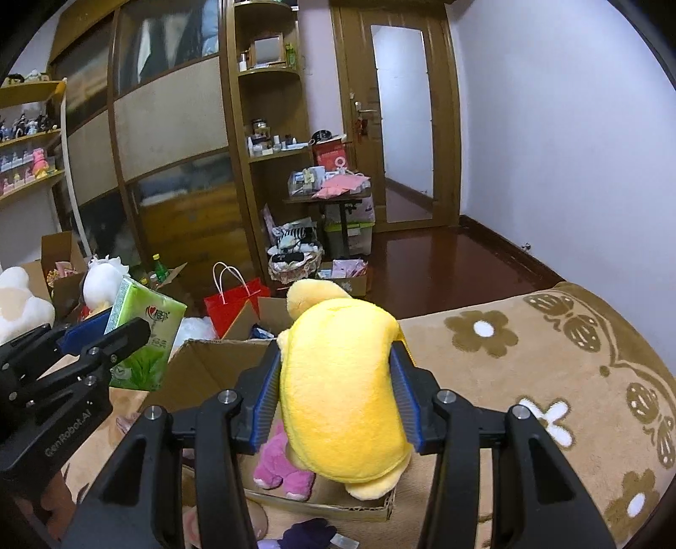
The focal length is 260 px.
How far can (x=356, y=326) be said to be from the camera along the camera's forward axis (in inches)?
4.26

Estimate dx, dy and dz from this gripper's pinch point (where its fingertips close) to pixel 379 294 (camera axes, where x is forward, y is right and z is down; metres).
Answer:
(1.185, 0.212, 0.037)

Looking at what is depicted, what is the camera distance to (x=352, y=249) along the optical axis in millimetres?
1511

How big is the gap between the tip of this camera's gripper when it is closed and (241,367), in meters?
0.19

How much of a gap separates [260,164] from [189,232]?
533 mm

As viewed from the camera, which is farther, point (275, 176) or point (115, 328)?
point (275, 176)

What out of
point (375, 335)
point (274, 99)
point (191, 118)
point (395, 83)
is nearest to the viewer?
point (375, 335)

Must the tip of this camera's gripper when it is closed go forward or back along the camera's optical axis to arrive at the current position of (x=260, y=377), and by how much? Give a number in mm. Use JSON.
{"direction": "back", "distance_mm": 44}

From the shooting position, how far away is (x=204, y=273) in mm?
1365

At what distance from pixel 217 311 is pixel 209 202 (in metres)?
0.69

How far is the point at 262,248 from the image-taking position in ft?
4.15

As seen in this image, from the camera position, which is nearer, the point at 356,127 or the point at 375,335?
the point at 375,335

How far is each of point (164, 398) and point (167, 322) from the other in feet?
0.44

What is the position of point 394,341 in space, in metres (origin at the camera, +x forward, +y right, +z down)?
(0.112, 0.025, 0.027)

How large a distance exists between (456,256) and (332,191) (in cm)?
102.5

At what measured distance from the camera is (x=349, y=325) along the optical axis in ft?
0.35

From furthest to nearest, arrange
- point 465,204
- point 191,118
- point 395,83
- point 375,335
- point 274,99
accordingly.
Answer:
1. point 465,204
2. point 395,83
3. point 274,99
4. point 191,118
5. point 375,335

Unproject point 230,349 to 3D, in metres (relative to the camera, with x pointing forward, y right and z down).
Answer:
(0.261, -0.116, 0.075)

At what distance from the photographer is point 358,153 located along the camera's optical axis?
1.64 metres

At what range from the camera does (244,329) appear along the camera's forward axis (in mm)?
783

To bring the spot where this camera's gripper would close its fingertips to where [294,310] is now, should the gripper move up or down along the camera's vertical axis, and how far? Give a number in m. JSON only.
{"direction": "up", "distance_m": 0.021}

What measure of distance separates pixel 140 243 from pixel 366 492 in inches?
61.17

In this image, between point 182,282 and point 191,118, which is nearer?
point 191,118

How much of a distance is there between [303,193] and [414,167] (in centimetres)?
105.6

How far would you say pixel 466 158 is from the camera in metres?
1.72

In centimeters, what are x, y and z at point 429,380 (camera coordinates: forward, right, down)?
(8.3, 3.2, 3.5)

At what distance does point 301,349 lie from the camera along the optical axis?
0.10 meters
